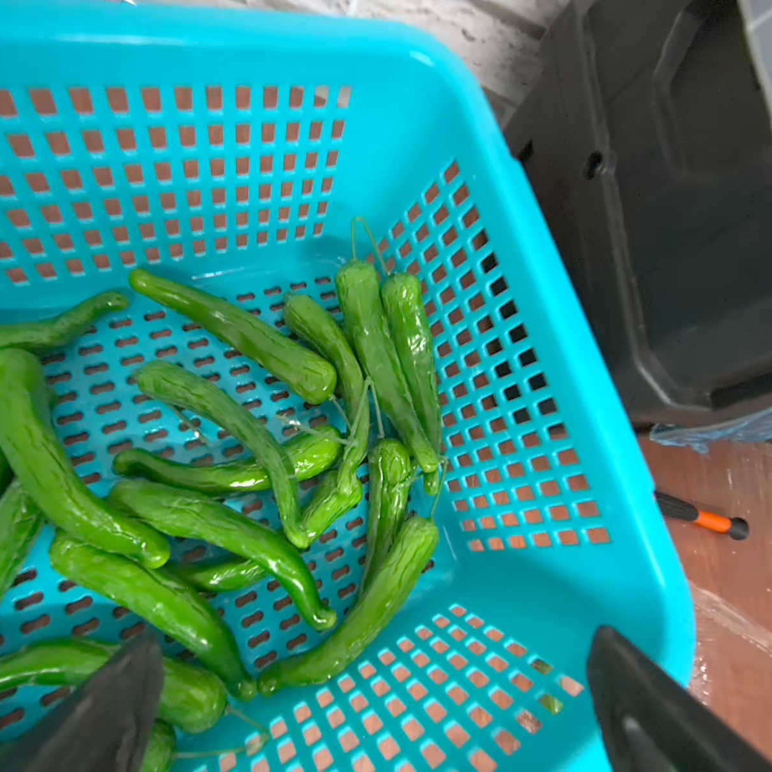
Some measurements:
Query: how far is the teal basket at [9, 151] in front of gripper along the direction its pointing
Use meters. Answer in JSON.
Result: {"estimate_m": 0.099}
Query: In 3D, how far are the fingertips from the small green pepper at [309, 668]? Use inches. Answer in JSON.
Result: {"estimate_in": 4.4}
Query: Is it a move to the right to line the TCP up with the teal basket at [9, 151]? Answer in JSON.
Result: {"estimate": false}
